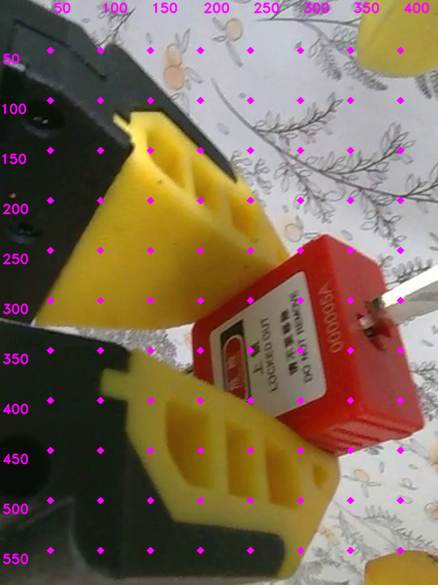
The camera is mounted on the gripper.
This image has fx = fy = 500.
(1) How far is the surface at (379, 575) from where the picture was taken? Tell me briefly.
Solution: Somewhere near 3in.
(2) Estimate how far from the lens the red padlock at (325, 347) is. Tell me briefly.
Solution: 4in or so.
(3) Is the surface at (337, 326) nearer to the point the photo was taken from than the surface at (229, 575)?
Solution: no
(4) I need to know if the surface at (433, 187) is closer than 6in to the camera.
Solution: no
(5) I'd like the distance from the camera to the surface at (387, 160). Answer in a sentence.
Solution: That's 8in.
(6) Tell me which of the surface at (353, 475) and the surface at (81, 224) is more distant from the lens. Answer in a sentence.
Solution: I'd go with the surface at (353, 475).
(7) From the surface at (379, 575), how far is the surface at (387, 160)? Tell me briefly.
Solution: approx 6in
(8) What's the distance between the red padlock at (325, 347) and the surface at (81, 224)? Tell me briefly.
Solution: 2in
